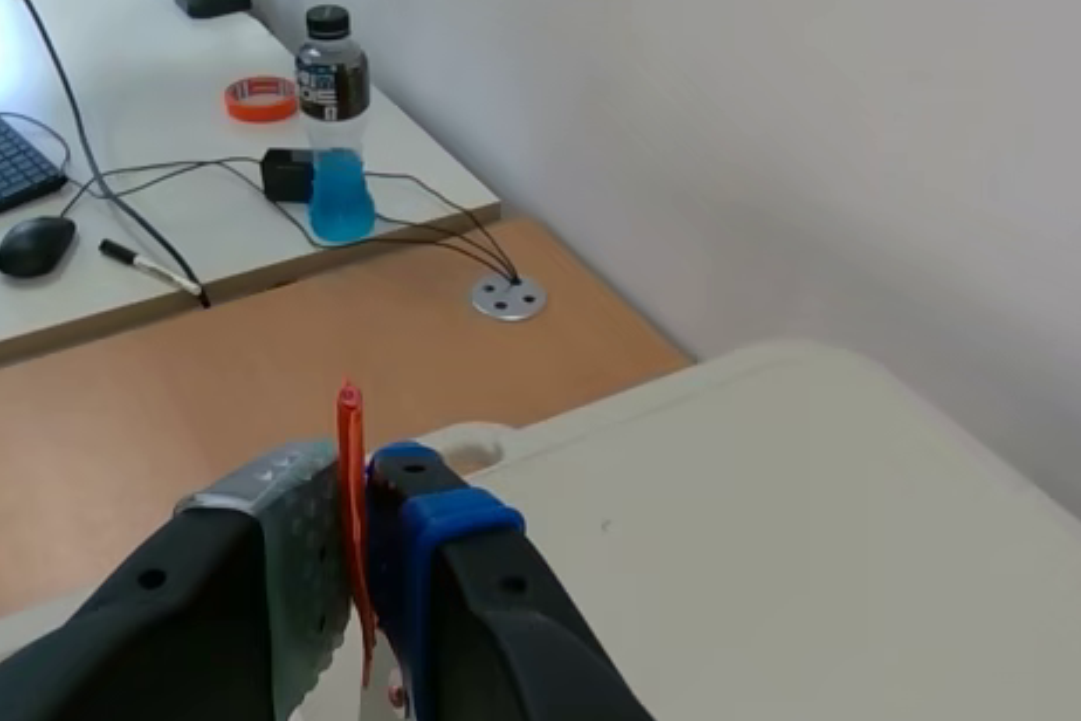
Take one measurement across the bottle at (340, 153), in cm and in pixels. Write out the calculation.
True size ≈ 22.8 cm
Edge pixels: (327, 5), (348, 243)
Size in the image = √((348 − 327)² + (243 − 5)²) = 239 px
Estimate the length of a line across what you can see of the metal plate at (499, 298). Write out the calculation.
True size ≈ 7.5 cm
Edge pixels: (471, 293), (545, 304)
Size in the image = √((545 − 471)² + (304 − 293)²) = 75 px
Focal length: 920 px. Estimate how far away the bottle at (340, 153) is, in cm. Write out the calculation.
Depth = focal length × true size ÷ size in the image = 920 × 22.8 ÷ 239 = 87.8 cm
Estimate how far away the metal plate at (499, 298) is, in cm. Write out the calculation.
Depth = focal length × true size ÷ size in the image = 920 × 7.5 ÷ 75 = 92.0 cm
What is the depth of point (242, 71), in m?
1.23
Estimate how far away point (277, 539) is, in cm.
10.5
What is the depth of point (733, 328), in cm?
80.1
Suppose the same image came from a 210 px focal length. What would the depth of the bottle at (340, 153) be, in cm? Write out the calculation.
Depth = focal length × true size ÷ size in the image = 210 × 22.8 ÷ 239 = 20.0 cm
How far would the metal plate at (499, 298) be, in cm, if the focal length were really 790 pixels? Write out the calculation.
Depth = focal length × true size ÷ size in the image = 790 × 7.5 ÷ 75 = 79.0 cm
